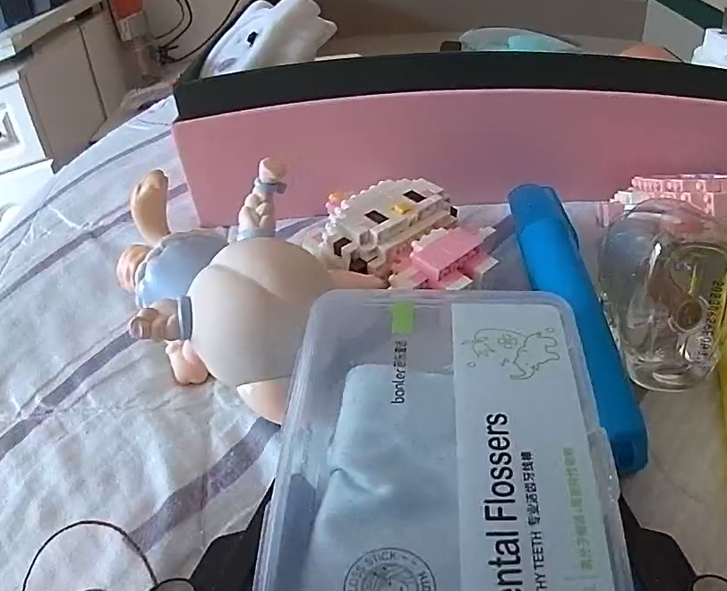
In camera coordinates, the blue highlighter located at (571, 269) has a depth of 139mm.
From the lens, the small doll located at (218, 310) is about 126mm away.
Of the surface at (444, 542) and the surface at (56, 507), the shallower in depth is the surface at (444, 542).
The camera depth at the surface at (312, 440) is 92mm.
Looking through the camera, the surface at (447, 387) is about 96mm away.
